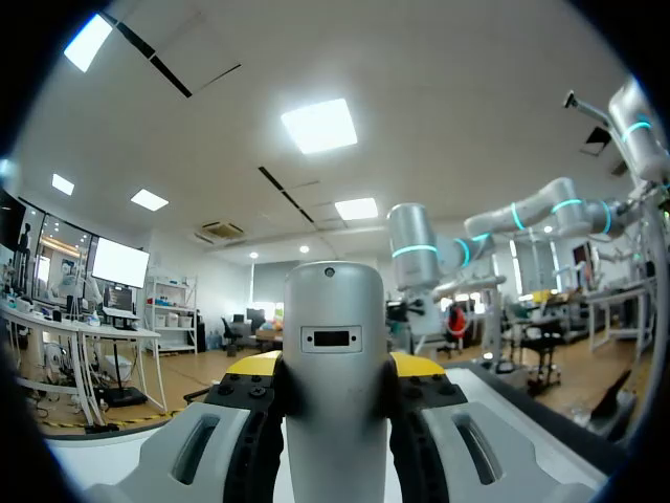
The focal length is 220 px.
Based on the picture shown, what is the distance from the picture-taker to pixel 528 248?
3.571 metres

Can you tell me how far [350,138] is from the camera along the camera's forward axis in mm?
1975

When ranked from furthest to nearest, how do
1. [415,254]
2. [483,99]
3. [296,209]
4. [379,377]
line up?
[296,209], [483,99], [415,254], [379,377]

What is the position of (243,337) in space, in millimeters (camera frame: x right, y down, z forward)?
(-2383, 1935, 4861)

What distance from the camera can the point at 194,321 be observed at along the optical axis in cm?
395.6

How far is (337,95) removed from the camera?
152.6 cm

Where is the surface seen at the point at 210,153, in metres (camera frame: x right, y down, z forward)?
(-1.463, -1.198, 1.996)

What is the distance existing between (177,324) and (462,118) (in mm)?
5564

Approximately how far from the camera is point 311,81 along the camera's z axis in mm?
1356

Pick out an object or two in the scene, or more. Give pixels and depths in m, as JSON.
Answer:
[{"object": "probe", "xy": [336, 314], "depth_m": 0.084}]

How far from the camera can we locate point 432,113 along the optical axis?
1655 millimetres

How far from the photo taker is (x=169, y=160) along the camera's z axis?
1904 mm

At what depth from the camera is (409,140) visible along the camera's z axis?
2.067m

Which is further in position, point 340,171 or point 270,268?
point 270,268

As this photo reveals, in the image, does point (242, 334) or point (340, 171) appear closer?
point (340, 171)

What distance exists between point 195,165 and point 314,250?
3.493m

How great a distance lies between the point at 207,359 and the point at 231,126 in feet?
12.978

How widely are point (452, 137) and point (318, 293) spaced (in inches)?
101.67
